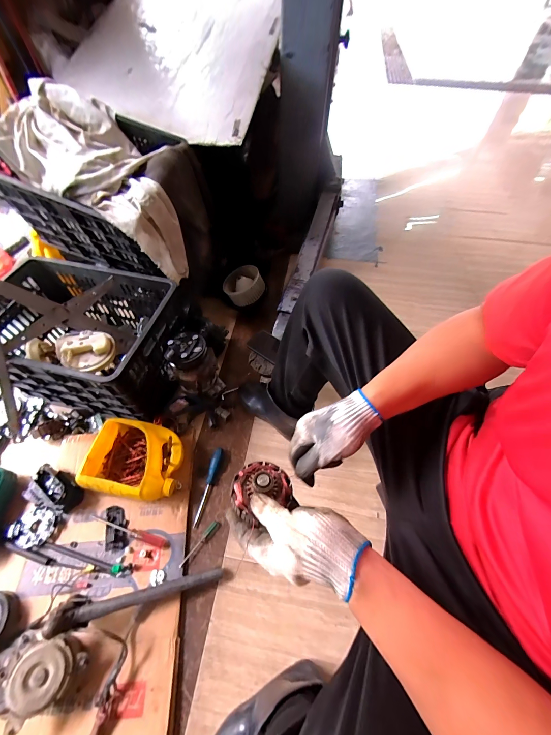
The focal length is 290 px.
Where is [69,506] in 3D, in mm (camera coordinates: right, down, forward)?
(-515, 347, 715)

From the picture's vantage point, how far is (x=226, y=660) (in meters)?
0.582

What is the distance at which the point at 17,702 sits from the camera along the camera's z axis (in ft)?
1.633

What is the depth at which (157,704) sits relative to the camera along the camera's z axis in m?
0.537

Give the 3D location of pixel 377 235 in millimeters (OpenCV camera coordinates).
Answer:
(550, -715, 1542)

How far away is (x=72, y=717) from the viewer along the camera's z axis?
53.5 centimetres

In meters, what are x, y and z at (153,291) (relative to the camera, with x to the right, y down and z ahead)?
(-0.367, -0.228, 0.857)

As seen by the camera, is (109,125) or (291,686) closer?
(291,686)

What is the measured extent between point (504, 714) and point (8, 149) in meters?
1.332

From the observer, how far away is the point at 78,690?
564 millimetres

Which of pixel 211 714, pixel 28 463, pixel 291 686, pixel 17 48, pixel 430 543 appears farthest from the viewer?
pixel 17 48

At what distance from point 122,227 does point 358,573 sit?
845 millimetres

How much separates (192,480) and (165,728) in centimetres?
43.6

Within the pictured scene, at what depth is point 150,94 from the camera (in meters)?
1.024

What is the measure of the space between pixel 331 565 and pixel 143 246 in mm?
808

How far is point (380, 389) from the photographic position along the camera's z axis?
14.29 inches

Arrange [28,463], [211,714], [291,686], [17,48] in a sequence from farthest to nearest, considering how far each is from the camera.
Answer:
[17,48] > [28,463] > [211,714] > [291,686]

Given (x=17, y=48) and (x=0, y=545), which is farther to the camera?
(x=17, y=48)

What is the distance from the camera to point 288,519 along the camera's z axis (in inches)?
11.61

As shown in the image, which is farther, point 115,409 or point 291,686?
point 115,409

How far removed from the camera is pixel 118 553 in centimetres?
67.4

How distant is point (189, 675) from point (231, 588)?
6.12 inches

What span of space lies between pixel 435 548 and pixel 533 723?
0.166 m
